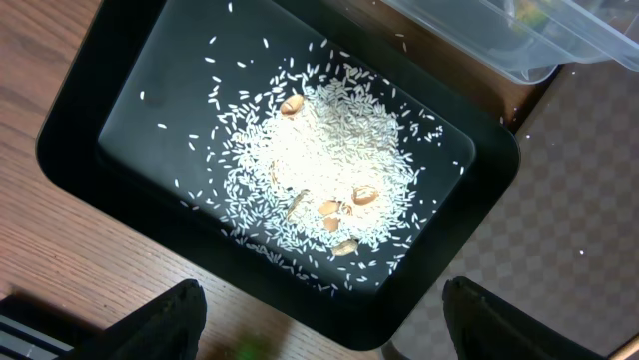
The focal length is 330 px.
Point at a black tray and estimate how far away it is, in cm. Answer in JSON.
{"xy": [116, 164], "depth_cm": 24.3}
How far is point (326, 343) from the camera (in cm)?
28.1
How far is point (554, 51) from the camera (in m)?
0.170
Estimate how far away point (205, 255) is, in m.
0.229
